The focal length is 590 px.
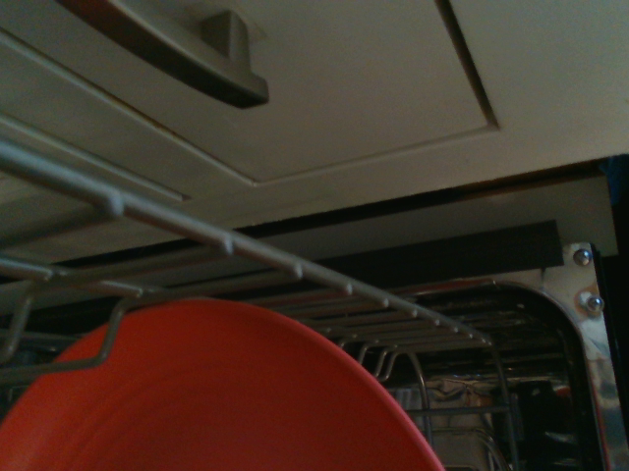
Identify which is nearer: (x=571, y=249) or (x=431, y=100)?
(x=431, y=100)

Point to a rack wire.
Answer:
(226, 240)

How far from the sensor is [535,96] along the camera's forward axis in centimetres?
24.1

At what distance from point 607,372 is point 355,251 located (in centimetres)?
16.4

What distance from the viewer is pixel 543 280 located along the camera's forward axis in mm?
338

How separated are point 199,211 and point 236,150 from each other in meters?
0.084

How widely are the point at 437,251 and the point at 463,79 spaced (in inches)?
6.22

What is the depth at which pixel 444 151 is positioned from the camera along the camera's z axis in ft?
0.930

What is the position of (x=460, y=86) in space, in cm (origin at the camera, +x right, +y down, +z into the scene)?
(5.5, -5.5, 23.0)

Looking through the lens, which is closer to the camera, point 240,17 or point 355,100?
point 240,17

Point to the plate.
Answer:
(216, 392)

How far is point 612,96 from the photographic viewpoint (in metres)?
0.244

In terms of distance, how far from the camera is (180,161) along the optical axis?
0.919 feet

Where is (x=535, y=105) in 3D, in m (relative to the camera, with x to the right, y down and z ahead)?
(0.090, -0.051, 0.247)

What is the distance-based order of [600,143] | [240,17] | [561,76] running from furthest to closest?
[600,143] > [561,76] > [240,17]

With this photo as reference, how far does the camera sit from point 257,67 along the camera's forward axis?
210 millimetres

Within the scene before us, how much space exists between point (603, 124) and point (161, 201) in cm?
22.1

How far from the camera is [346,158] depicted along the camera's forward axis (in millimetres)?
285

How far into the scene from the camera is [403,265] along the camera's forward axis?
374mm
